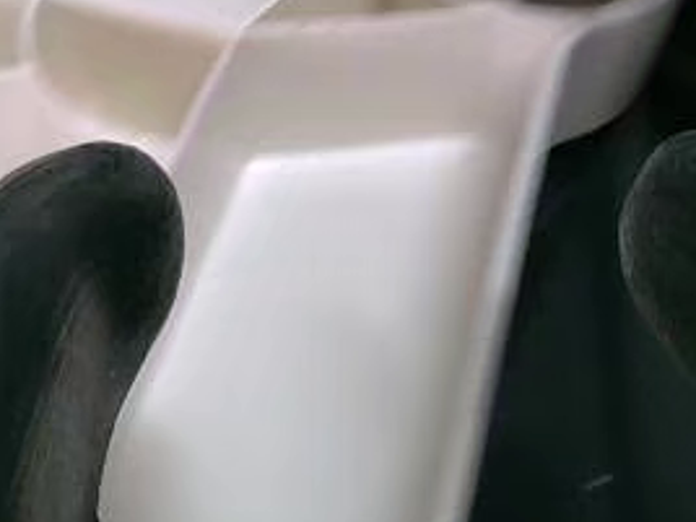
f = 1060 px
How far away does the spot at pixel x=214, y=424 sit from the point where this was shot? ~15.3 cm.
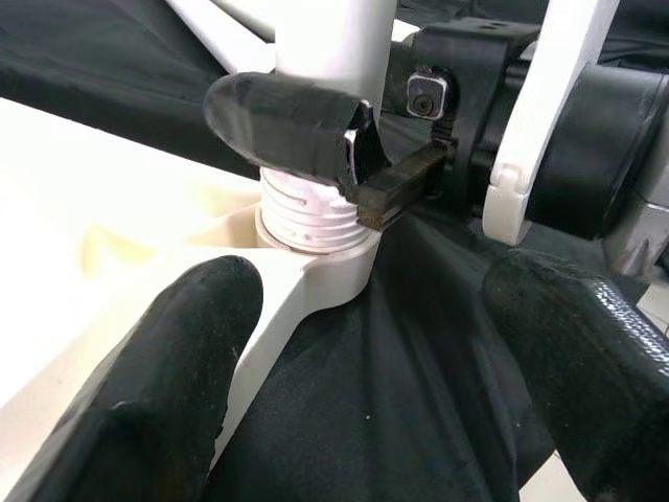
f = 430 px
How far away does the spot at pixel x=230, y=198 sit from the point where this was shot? ~21.0 cm.
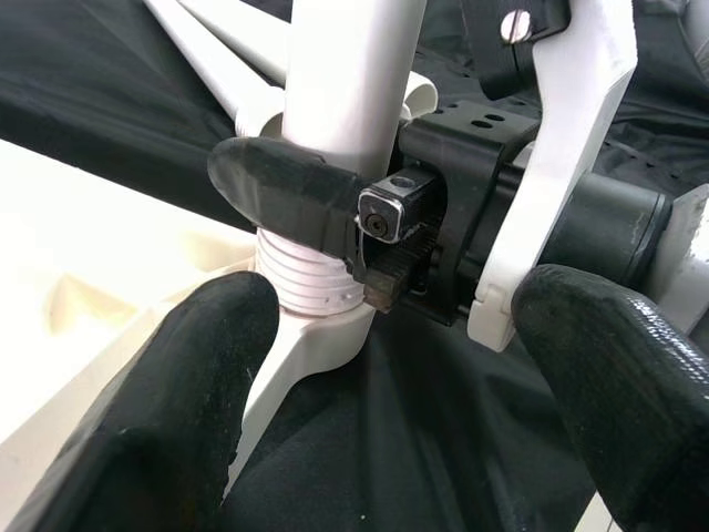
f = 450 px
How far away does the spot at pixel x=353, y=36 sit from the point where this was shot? ~11.5 cm.
